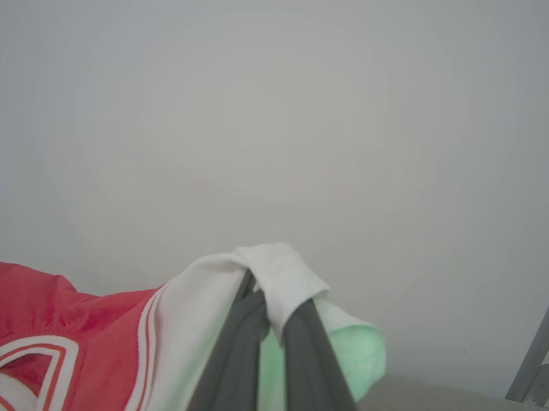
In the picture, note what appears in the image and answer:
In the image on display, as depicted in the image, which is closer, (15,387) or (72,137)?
(15,387)

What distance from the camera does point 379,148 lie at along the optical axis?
45.8cm

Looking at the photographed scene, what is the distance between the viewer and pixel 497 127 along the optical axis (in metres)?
0.397

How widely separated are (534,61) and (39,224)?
3.679ft

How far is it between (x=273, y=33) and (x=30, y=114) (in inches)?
25.19

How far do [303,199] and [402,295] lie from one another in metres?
0.271

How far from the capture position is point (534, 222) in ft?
1.418

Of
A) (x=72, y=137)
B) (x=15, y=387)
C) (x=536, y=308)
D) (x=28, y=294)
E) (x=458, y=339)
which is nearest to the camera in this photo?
(x=15, y=387)

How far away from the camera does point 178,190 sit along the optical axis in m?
0.620

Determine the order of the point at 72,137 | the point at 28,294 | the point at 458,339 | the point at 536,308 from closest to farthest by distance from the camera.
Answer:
the point at 28,294 < the point at 536,308 < the point at 458,339 < the point at 72,137

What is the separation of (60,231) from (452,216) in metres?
0.946

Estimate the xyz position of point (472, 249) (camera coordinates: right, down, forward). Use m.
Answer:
(0.330, 0.073, 0.480)

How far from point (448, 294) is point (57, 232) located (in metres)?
0.974

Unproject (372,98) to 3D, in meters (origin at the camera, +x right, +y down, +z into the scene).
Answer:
(0.147, -0.161, 0.432)

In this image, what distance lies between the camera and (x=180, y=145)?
57.0cm

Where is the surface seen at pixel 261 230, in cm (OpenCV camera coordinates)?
(-2.8, 5.3, 59.6)

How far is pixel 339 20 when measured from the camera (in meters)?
0.403

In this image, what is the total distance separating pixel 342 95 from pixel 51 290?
43.4 cm

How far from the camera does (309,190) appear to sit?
0.526 metres

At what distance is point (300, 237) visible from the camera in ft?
1.883

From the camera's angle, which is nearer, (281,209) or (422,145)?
(422,145)

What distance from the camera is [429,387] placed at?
489mm

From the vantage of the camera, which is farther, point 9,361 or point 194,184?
point 194,184
